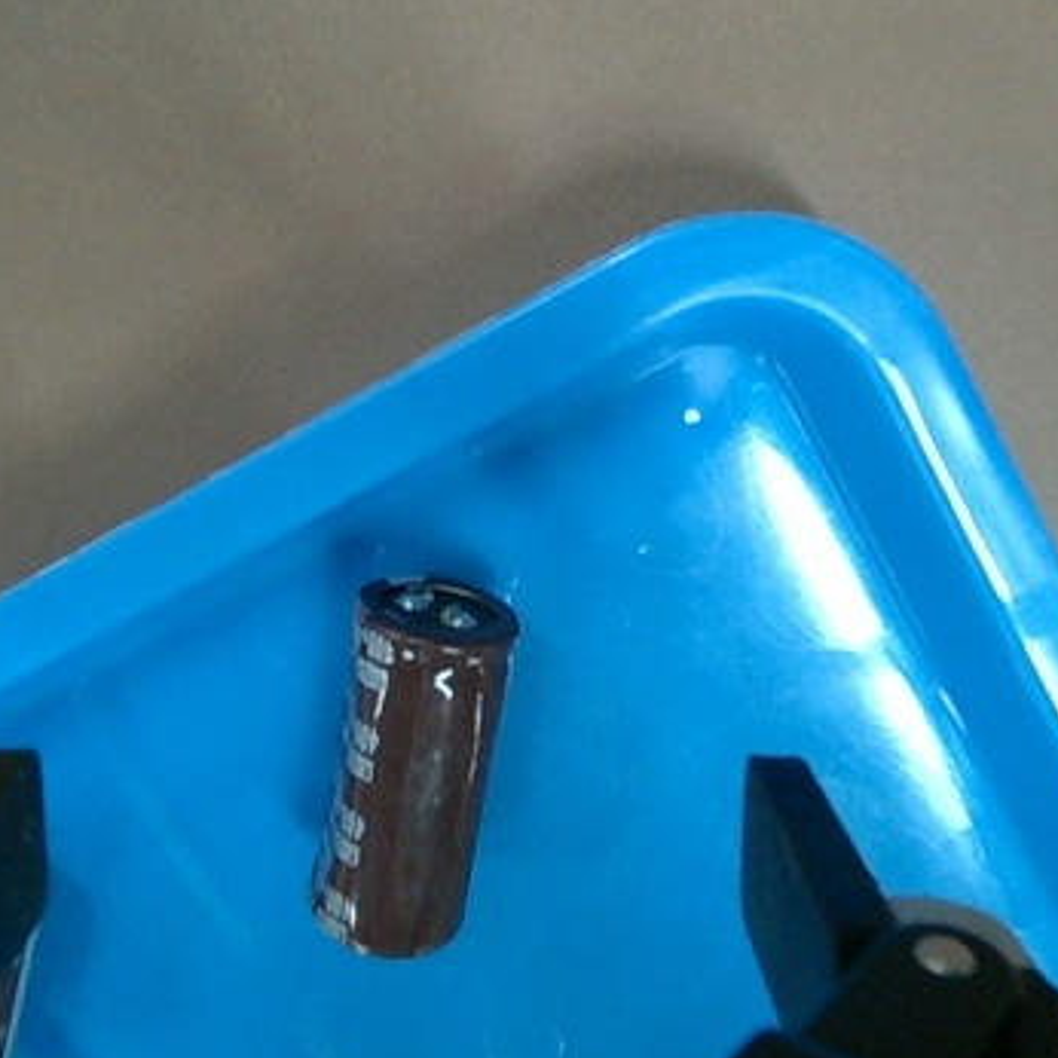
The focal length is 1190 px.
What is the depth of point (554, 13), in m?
0.207
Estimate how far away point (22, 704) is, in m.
0.231
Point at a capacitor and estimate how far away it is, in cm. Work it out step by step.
Location: (414, 765)
Endpoints: (382, 955), (445, 578)
Size in pixels = √((445 − 382)² + (955 − 578)²) = 382 px
Physical size ≈ 6.6 cm
Distance from the camera = focal length × physical size ÷ size in pixels = 1190 × 6.6 ÷ 382 = 20.6 cm
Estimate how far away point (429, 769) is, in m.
0.197
